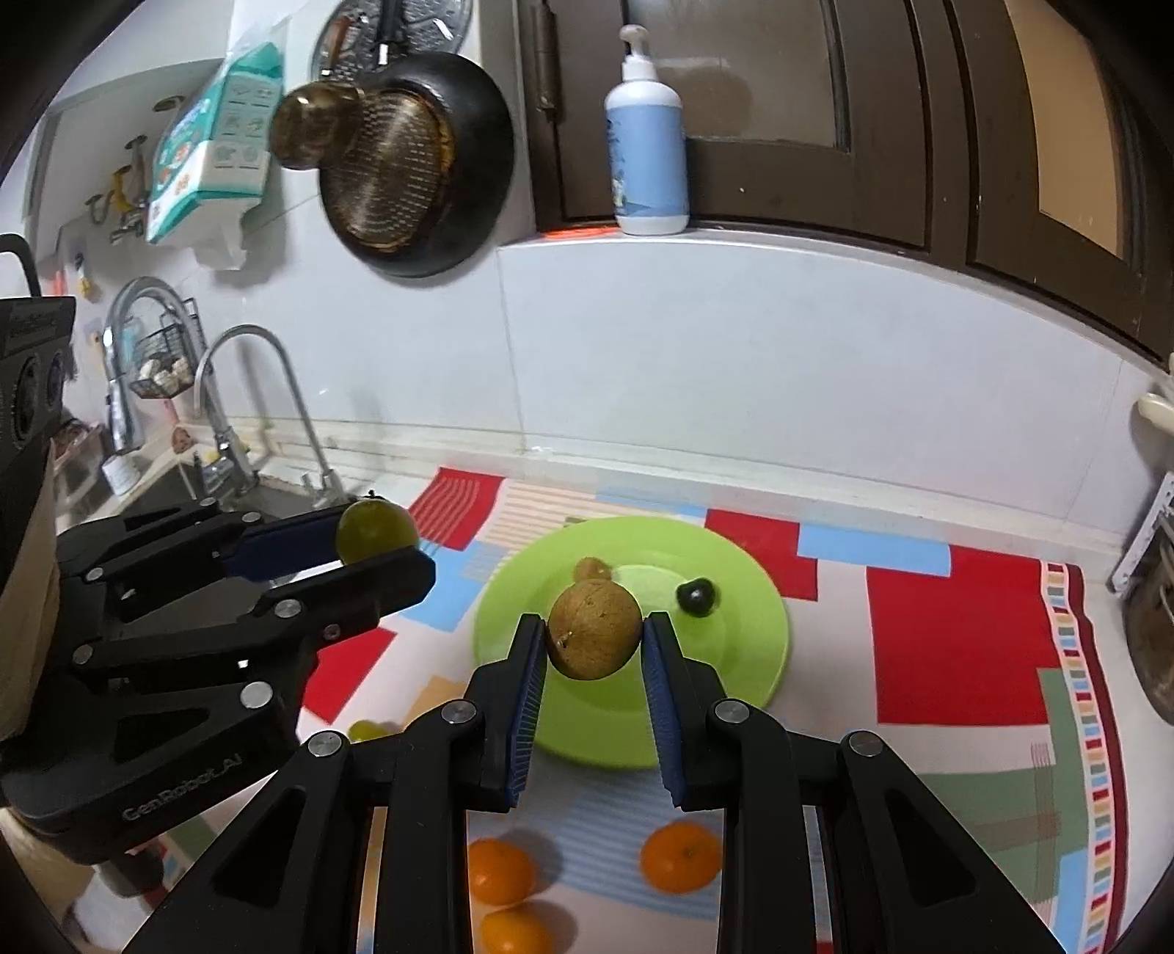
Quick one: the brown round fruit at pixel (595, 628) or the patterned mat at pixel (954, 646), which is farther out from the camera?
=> patterned mat
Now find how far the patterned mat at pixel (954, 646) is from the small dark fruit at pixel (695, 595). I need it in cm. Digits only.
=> 23
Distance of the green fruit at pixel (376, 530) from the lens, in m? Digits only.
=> 0.13
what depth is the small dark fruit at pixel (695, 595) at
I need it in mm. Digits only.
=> 311
